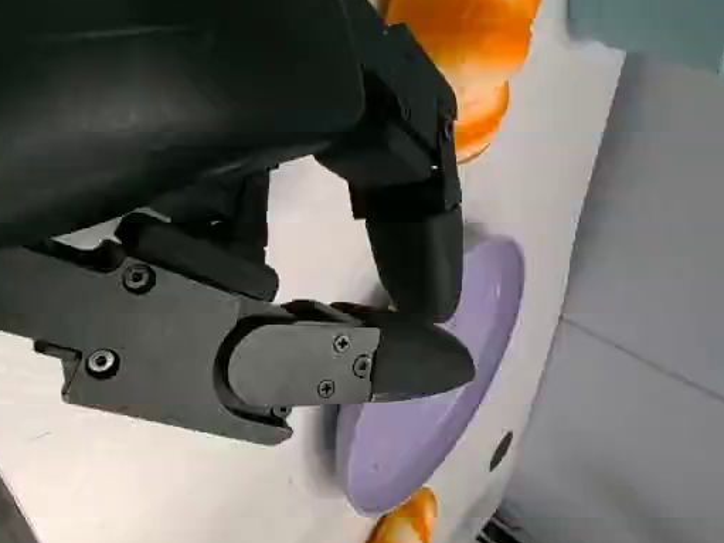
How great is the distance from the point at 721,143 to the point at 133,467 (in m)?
0.47

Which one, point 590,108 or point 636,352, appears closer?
point 590,108

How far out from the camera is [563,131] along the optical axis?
1.354ft

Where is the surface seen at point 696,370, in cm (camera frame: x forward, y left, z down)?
(53.6, -32.7, 9.8)

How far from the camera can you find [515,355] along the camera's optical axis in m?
0.56

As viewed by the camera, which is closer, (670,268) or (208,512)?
(208,512)

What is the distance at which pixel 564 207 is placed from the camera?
19.37 inches

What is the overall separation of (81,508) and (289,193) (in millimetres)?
133

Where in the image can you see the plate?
(479, 352)

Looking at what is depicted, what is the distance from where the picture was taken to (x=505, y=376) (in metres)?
0.56

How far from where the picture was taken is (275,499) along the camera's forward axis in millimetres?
296

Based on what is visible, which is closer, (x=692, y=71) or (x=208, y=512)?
(x=208, y=512)

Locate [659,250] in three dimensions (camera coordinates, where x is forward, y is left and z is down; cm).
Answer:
(51.2, -27.7, -2.0)

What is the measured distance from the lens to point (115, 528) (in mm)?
210

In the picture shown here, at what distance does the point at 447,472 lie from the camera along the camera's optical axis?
20.83 inches

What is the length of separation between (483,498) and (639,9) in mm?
589

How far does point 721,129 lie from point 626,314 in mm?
204

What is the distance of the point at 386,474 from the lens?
1.234ft
